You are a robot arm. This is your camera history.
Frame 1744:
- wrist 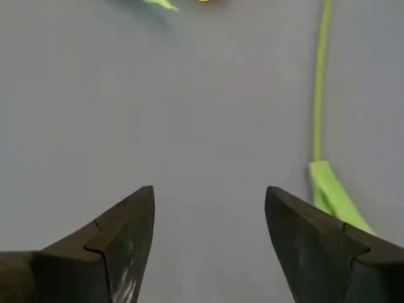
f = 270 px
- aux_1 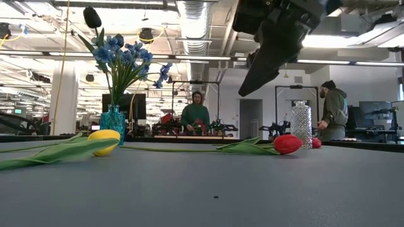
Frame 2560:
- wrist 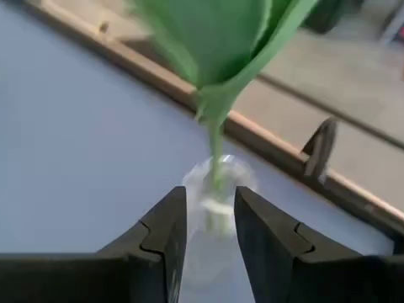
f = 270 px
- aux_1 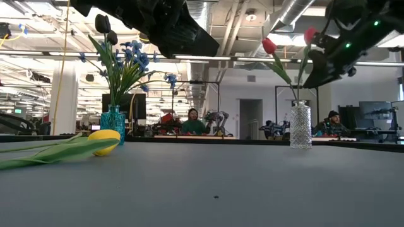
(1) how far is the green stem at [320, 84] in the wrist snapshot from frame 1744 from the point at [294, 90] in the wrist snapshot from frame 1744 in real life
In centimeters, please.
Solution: 2.0 centimetres
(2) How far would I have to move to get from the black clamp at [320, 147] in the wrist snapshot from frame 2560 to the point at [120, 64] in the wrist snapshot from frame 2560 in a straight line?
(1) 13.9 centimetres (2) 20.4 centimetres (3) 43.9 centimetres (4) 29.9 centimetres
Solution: 4
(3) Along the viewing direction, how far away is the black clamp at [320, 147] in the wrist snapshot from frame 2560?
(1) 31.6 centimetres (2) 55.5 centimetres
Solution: 1
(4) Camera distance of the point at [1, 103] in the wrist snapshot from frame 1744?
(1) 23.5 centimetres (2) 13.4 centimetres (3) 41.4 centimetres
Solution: 1
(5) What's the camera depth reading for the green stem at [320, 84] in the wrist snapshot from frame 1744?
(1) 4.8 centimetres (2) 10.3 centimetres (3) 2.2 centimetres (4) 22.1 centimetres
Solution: 4
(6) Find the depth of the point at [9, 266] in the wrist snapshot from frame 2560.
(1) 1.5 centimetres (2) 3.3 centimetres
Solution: 2
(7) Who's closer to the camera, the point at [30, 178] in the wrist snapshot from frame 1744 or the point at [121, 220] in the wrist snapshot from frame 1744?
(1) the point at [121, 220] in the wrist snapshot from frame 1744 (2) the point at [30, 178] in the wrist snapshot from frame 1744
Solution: 1
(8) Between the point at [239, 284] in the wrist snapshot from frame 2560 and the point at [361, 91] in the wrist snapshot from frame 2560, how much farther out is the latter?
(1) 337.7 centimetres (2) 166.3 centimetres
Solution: 2
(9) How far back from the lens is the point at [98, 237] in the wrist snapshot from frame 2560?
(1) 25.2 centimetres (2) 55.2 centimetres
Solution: 1
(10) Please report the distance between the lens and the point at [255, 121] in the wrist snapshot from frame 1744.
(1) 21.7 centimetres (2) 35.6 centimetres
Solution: 1
